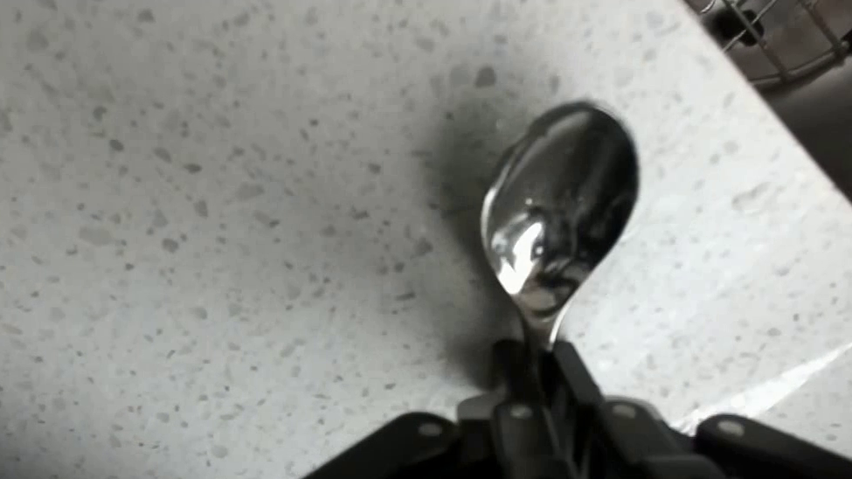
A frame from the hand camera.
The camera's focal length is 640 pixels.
> What would the silver spoon measure tip to tip?
It measures roughly 4.3 centimeters.
> Before I do anything, I need to know how wide the silver spoon is.
2.9 centimeters, roughly.
> Tell me the distance from the viewpoint to the silver spoon.
13.3 centimeters, roughly.
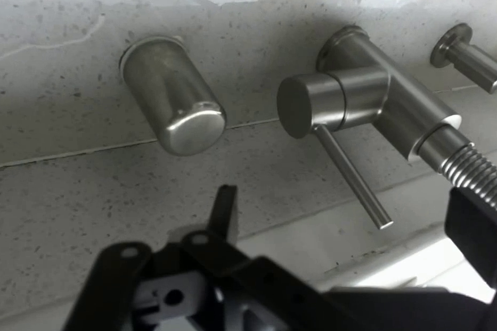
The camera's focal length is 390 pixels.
> What would the short steel cylinder measure tip to tip?
It measures roughly 7.7 centimeters.
> Before I do anything, I need to know how wide the short steel cylinder is.
4.0 centimeters, roughly.
> Tell me the distance from the viewpoint to the short steel cylinder.
21.5 centimeters, roughly.
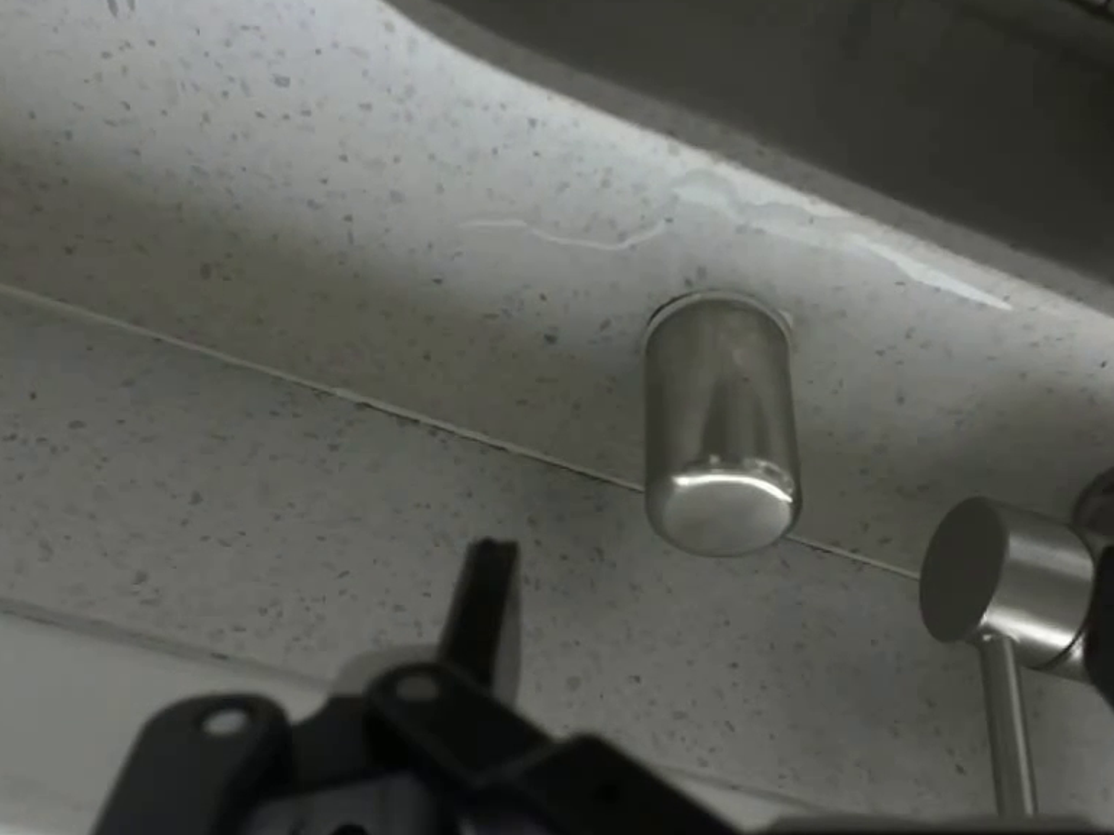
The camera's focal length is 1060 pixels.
> What would the steel cap measure tip to tip?
It measures roughly 7.6 centimeters.
> Before I do anything, I need to know how wide the steel cap is.
4.0 centimeters, roughly.
> Tell me the distance from the viewpoint to the steel cap.
27.7 centimeters, roughly.
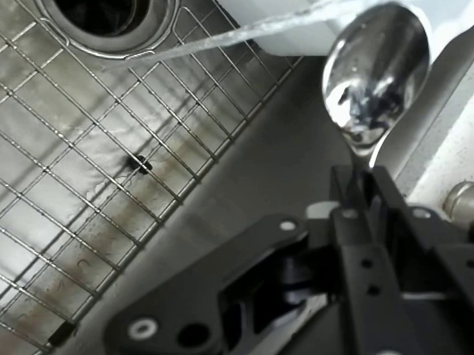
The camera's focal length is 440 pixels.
> Tell me the distance from the viewpoint to the silver spoon.
16.3 centimeters, roughly.
